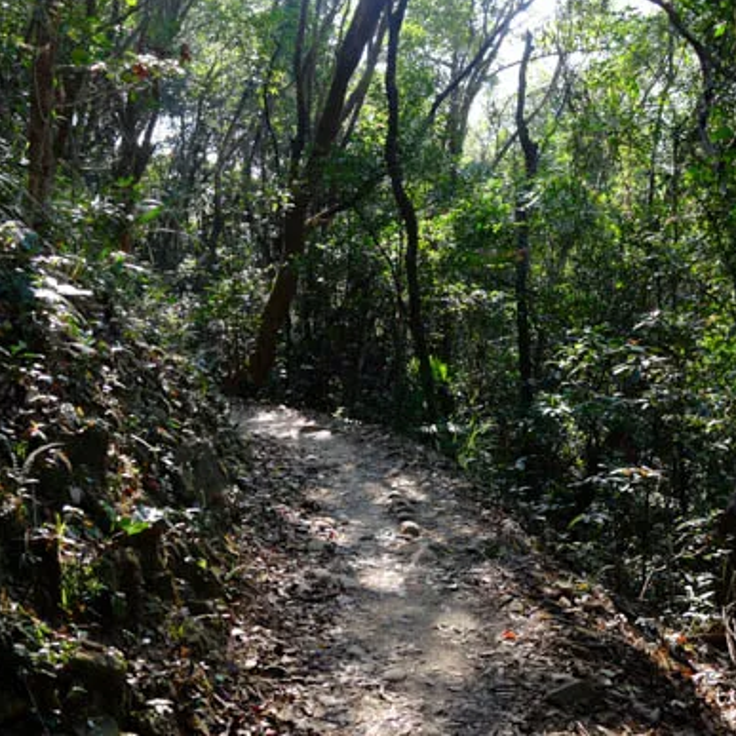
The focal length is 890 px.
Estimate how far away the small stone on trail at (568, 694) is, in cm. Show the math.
Endpoints: (546, 698), (594, 690)
Physical span ≈ 26.4 cm
Span in pixels = √((594 − 546)² + (698 − 690)²) = 49 px
Depth = focal length × physical span ÷ span in pixels = 890 × 26.4 ÷ 49 = 479.5 cm
